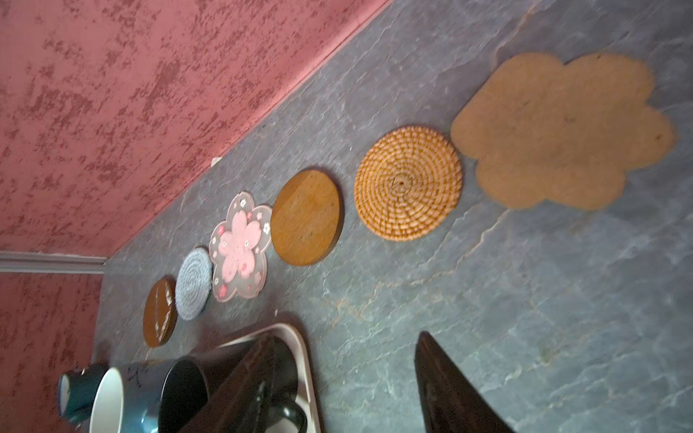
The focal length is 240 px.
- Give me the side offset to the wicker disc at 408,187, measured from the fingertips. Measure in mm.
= right: 61
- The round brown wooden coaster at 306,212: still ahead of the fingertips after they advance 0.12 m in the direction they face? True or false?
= true
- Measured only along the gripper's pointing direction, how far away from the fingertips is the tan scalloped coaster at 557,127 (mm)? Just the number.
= 126
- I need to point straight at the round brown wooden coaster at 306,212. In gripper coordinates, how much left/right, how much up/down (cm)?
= left: 4.5, down: 4.3
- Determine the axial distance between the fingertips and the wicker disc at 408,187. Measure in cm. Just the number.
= 15.7
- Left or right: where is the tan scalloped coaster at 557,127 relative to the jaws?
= right
